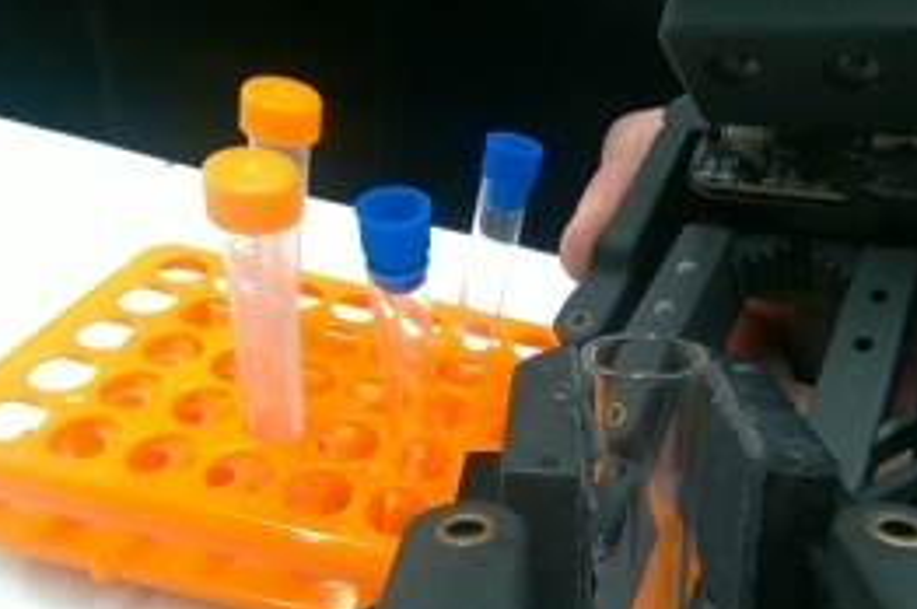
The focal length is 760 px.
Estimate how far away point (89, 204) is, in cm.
39.3
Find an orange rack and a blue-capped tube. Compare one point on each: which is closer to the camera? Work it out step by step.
Orange rack: pixel (110, 474), depth ≈ 19.9 cm
Blue-capped tube: pixel (393, 208), depth ≈ 16.8 cm
Depths: 16.8 < 19.9
Closer: blue-capped tube
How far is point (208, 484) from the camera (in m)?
0.205
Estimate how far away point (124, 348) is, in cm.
23.8
